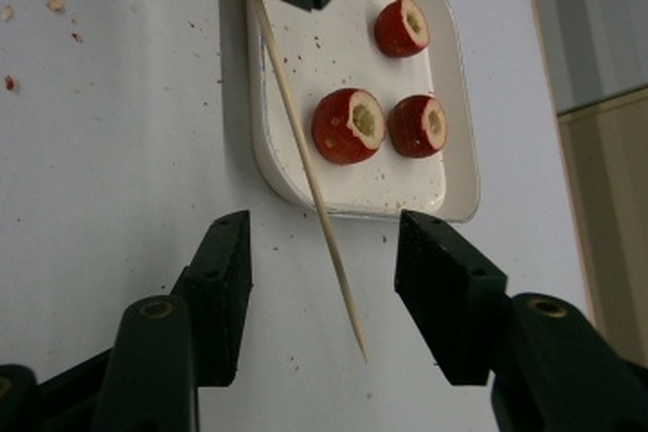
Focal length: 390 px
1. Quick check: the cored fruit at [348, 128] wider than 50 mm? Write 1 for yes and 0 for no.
0
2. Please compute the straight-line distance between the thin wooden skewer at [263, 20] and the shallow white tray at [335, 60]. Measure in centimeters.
roughly 6.0 cm
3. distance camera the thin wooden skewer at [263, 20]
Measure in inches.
5.2 in, roughly.
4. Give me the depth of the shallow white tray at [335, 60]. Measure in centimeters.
18.4 cm.
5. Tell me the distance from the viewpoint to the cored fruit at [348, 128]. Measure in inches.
It's roughly 6.0 in from the lens.
